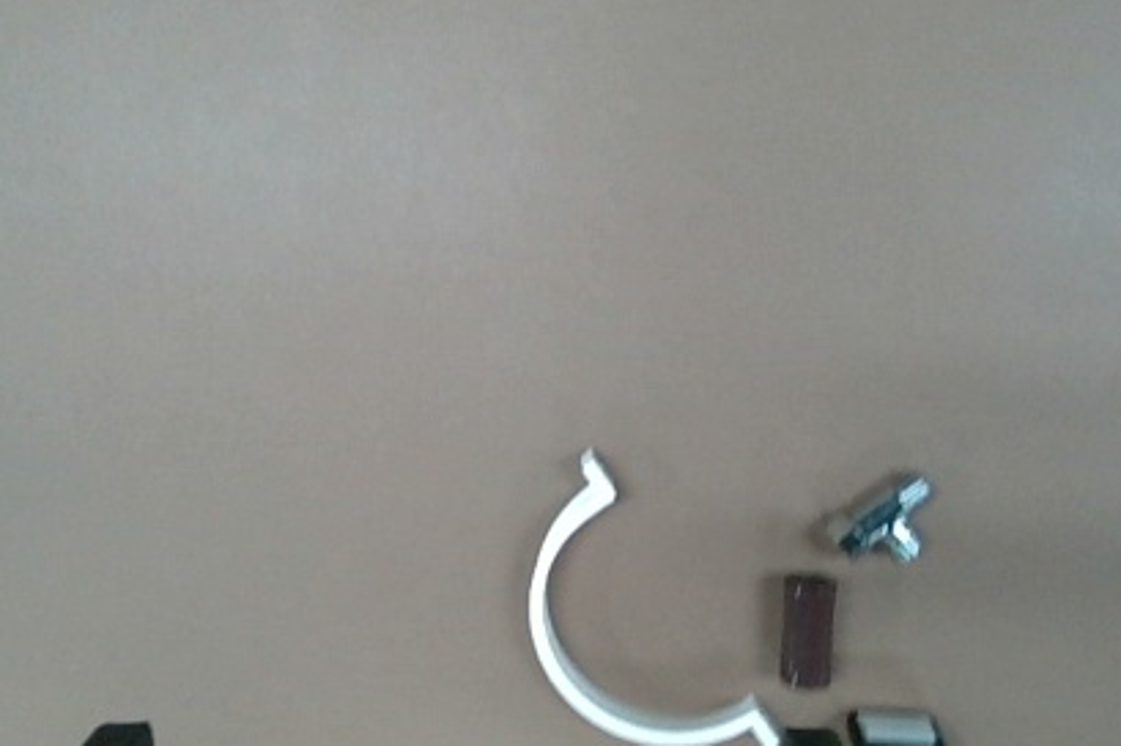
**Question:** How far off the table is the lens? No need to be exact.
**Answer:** It's 61 centimeters up.

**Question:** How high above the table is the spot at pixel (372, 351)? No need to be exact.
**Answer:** It's 0 centimeters up.

